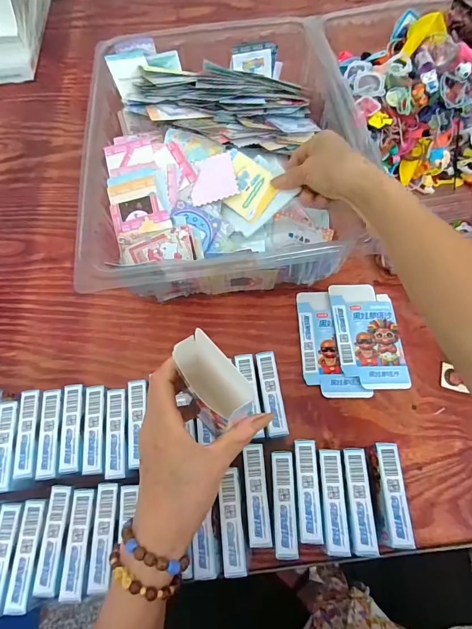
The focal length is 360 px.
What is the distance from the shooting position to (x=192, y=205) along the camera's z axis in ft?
1.52

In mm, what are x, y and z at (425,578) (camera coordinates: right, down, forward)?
(256, 358, 494)

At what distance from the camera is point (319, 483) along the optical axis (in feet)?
1.18

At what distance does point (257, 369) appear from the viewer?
1.345ft

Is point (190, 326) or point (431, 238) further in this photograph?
point (190, 326)

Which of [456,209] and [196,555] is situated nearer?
[196,555]

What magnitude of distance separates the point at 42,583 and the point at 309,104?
67.2 centimetres

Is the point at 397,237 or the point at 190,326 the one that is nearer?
the point at 397,237

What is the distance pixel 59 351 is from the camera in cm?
50.3

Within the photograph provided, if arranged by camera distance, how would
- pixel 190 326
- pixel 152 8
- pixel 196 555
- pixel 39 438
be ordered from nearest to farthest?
1. pixel 196 555
2. pixel 39 438
3. pixel 190 326
4. pixel 152 8

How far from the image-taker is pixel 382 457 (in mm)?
364

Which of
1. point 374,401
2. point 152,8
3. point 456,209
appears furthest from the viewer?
point 152,8

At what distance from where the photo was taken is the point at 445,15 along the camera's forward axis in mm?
565

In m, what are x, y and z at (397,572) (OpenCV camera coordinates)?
(0.226, 0.360, 0.509)

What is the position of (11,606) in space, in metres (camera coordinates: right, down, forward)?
(-0.205, 0.266, 0.332)

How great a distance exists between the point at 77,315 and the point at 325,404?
36.1 cm

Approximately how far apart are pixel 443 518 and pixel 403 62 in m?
0.62

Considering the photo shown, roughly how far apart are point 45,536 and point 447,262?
43.8 cm

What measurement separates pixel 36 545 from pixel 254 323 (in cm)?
34.1

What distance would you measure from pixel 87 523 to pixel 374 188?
1.363ft

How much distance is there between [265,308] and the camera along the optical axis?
516 millimetres

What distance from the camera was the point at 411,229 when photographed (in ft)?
1.00

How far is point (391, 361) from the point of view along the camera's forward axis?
46.7 centimetres
